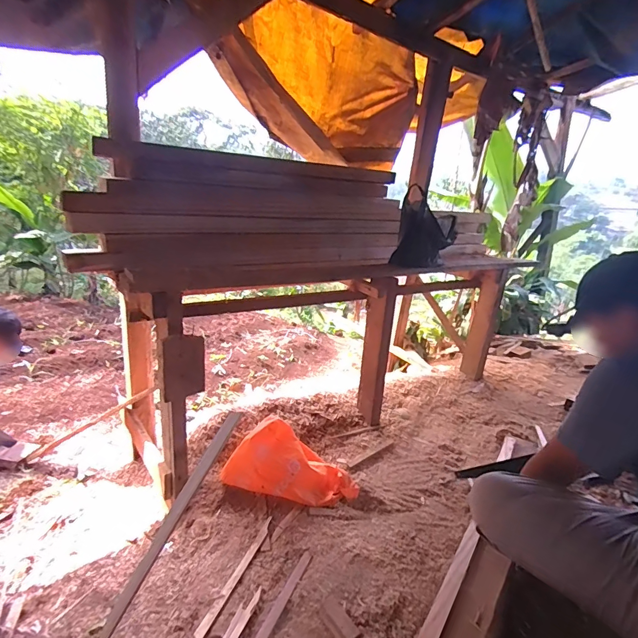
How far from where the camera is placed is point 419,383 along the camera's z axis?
2.109m

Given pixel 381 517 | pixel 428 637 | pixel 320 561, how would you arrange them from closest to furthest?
pixel 428 637 → pixel 320 561 → pixel 381 517

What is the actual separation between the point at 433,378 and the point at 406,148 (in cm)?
137.3

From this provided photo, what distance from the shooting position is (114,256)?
1132 millimetres

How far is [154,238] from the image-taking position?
123.1cm

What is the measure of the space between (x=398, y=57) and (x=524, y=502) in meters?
2.257

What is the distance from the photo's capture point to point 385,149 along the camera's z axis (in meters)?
2.189

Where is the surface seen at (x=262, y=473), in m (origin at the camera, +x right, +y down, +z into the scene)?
(-0.187, 0.513, 1.294)

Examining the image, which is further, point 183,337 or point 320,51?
point 320,51

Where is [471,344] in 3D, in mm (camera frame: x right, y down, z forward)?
(859, 144, 2195)

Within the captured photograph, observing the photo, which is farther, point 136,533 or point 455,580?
point 136,533

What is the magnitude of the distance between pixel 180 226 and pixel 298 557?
3.523ft

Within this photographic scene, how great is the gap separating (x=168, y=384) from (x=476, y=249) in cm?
189.3

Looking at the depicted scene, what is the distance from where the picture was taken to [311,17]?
73.60 inches

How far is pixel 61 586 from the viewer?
1.022m

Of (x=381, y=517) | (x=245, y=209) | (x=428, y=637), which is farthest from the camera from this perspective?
(x=245, y=209)

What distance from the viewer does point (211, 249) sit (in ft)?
4.482

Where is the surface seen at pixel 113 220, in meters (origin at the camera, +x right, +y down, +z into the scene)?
(-0.596, -0.285, 1.132)

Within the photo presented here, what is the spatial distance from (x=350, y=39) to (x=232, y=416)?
79.44 inches

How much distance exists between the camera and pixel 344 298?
1.595 m

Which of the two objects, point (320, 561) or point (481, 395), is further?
point (481, 395)

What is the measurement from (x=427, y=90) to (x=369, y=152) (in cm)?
63.8

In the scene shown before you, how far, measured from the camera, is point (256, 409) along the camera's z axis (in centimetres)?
158.5
